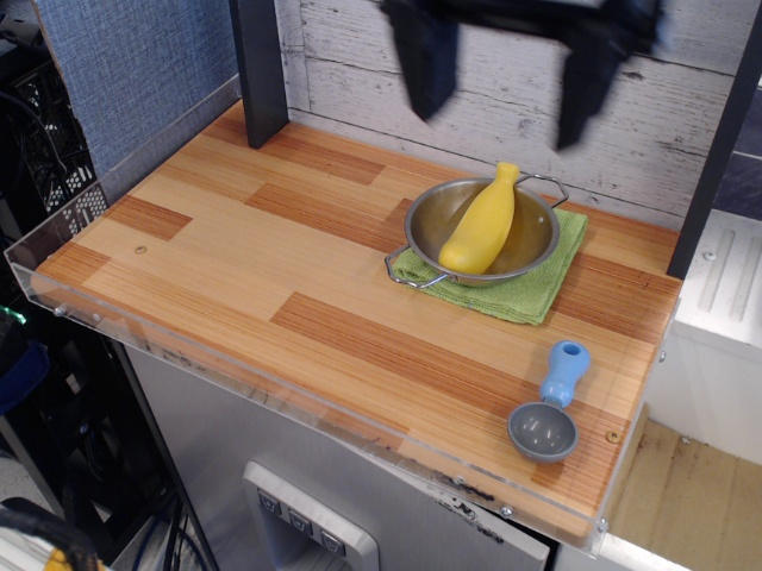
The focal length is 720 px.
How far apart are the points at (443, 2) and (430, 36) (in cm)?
1.3
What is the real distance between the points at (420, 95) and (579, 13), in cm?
6.7
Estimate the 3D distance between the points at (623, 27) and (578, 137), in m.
0.041
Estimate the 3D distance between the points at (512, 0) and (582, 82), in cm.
3.7
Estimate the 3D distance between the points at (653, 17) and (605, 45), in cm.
1.9
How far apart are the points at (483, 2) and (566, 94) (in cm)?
4.2
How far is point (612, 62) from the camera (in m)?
0.234
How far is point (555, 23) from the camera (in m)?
0.238
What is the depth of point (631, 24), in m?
0.226
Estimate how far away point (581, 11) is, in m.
0.234
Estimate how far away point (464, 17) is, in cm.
25.3
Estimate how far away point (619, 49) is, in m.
0.233
